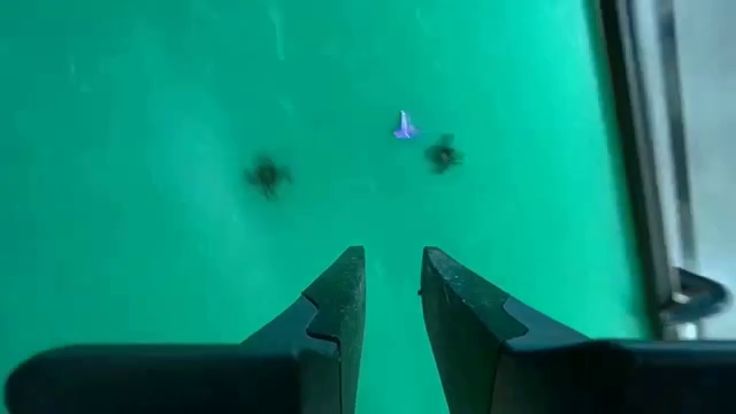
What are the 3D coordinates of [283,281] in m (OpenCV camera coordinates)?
(-0.067, 0.061, 0.303)

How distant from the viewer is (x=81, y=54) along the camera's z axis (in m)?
0.25

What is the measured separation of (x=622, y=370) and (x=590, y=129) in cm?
37.0

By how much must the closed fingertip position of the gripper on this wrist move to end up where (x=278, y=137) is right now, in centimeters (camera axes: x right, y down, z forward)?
(-7.6, -7.0, 17.5)

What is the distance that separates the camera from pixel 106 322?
0.907 feet

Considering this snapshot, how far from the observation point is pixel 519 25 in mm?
313

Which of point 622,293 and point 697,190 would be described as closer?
point 622,293

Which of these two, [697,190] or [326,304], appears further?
[697,190]

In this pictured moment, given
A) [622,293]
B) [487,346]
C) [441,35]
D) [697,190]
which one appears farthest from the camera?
[697,190]

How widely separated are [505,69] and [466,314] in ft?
0.97

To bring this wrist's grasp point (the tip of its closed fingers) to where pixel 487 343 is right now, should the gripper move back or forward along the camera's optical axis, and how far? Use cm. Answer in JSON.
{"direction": "back", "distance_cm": 4.5}

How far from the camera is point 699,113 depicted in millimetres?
1414

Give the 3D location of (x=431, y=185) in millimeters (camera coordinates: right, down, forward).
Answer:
(55, -17, 318)

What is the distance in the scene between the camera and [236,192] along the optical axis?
0.28 m

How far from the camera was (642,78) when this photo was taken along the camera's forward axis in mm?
334

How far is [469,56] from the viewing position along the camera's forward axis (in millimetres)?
308

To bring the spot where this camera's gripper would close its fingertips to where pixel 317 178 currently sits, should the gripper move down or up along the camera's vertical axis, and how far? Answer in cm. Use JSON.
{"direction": "up", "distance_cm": 3.9}

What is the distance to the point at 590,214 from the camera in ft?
1.18

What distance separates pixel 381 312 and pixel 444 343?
24.9 centimetres

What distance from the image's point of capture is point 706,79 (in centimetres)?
139.7

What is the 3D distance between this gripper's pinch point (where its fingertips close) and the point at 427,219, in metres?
0.22

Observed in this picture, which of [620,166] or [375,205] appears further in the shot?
[620,166]

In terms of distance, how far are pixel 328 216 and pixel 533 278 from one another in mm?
207

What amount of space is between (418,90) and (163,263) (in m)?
0.24

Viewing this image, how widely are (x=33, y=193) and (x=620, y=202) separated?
0.49 m

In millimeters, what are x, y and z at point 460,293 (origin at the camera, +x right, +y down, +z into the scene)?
(19, 18, 76)

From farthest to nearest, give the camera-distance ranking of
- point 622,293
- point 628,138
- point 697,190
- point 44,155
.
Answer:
point 697,190 > point 622,293 > point 628,138 > point 44,155
